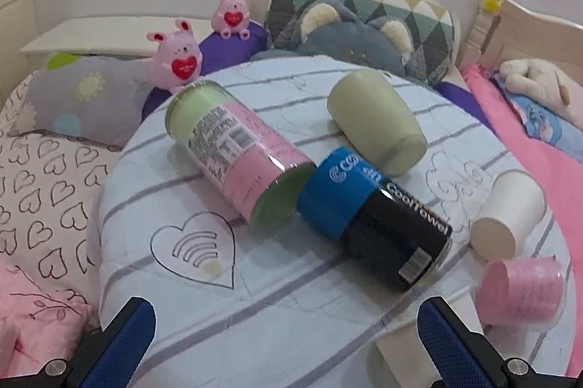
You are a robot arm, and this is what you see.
If your gaze crosses the photo side to side and lands on the pink cup at (x=521, y=291) later than the blue-black canister at (x=347, y=201), which edge is it heading toward, right or left?
A) left
B) right
B
Is there more horizontal room between the pink cup at (x=521, y=291) and the right edge of the photo than between it and the left edge?
A) yes
B) no
B
If the blue-black canister at (x=347, y=201) and the white paper cup at (x=512, y=210) swapped places, on which side of the white paper cup at (x=512, y=210) would the blue-black canister at (x=347, y=201) then be in the image, left or right?
A) right
B) left
A
